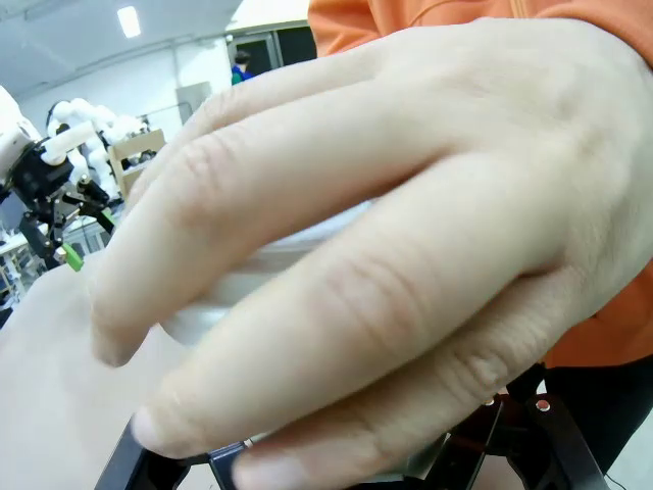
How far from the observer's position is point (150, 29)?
4025 millimetres

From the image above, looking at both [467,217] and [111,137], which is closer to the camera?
[467,217]

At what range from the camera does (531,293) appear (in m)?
0.06

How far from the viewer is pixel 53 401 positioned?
30.5 centimetres

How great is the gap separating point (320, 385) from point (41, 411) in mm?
415

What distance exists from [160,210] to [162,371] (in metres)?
0.33

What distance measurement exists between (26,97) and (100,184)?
4365 mm

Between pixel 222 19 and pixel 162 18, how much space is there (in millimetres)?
1069

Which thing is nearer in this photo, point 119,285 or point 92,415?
point 119,285

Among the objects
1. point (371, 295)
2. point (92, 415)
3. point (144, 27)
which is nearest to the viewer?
point (371, 295)

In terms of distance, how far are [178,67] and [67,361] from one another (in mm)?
6205

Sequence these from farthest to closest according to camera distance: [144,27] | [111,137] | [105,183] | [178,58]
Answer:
[178,58] → [144,27] → [105,183] → [111,137]

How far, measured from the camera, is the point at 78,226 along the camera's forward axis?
1.78m

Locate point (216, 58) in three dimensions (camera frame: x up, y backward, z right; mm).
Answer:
(3239, -5430, -1821)

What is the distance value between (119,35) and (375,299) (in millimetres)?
5477

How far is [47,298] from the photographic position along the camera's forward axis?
58.1cm

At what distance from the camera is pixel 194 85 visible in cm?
545.7

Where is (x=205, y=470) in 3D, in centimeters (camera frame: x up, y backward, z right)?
(-15.2, -22.1, -8.5)

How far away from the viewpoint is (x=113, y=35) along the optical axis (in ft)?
12.09

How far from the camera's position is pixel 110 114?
219.2cm

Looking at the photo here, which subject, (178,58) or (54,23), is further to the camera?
(178,58)

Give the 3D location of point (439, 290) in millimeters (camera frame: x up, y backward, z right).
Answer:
(-5, -51, 16)

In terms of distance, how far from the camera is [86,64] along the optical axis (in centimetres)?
447.4
